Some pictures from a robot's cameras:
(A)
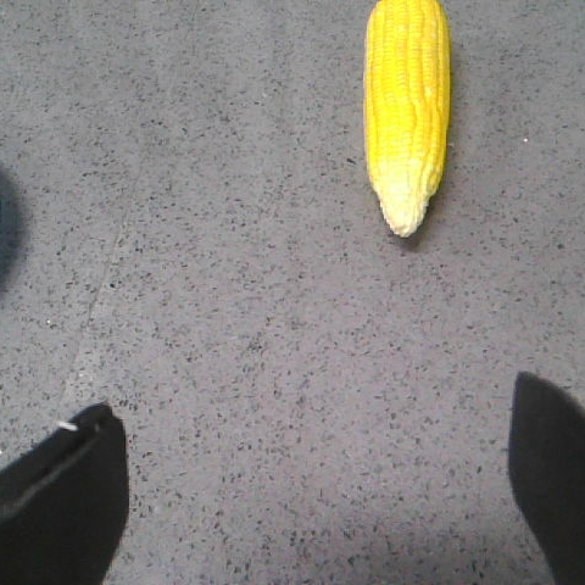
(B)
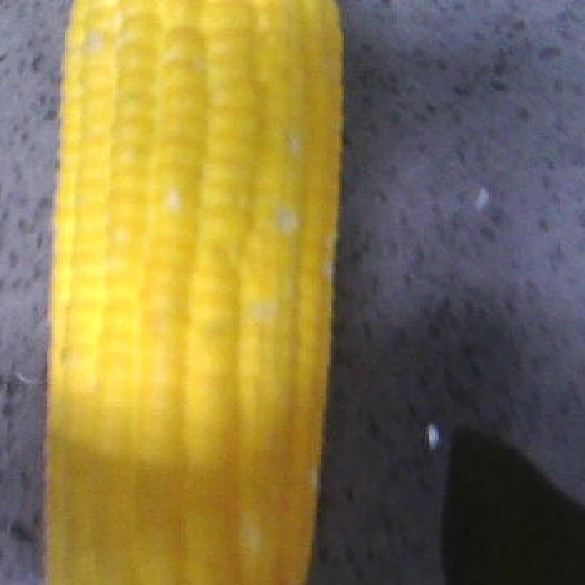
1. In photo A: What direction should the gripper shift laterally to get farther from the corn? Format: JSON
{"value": "left"}
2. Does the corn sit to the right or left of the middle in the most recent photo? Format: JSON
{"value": "left"}
